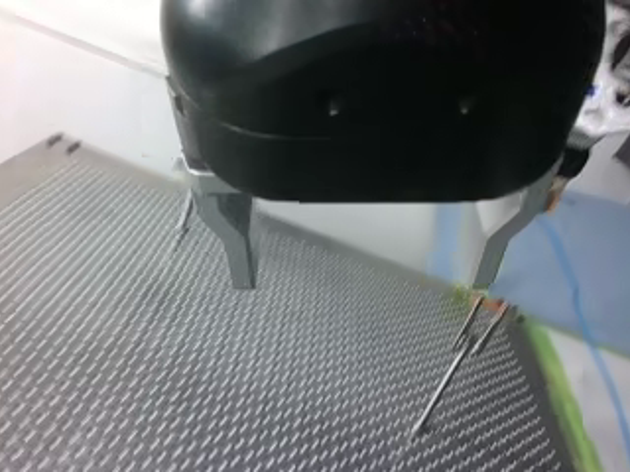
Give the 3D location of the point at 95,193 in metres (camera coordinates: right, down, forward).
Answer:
(-0.306, -0.059, 0.837)

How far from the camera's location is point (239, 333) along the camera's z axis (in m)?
0.673

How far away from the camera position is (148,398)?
0.537 m

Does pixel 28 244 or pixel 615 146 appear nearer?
pixel 28 244

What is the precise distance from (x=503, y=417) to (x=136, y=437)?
0.440 meters

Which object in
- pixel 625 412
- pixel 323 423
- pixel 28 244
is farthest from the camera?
pixel 625 412

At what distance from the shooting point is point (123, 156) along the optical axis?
1448mm

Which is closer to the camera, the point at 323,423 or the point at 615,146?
the point at 323,423

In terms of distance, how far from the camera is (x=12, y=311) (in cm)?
57.3

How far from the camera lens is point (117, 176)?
2.989 ft

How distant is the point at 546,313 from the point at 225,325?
2.295 feet

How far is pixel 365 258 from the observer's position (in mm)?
978

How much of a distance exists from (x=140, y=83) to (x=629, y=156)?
1.200 m

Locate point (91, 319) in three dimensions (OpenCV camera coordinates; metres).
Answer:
(-0.226, 0.085, 0.605)

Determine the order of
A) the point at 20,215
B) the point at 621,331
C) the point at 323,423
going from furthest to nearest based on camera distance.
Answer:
the point at 621,331 → the point at 20,215 → the point at 323,423

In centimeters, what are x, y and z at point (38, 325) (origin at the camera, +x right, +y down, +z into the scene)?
(-26.3, 8.5, 56.9)

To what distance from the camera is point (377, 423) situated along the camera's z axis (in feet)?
2.041

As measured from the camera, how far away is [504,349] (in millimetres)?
879

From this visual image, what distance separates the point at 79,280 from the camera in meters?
0.654

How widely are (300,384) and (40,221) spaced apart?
375 mm

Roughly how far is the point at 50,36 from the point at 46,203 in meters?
0.745

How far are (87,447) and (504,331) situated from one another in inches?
26.20
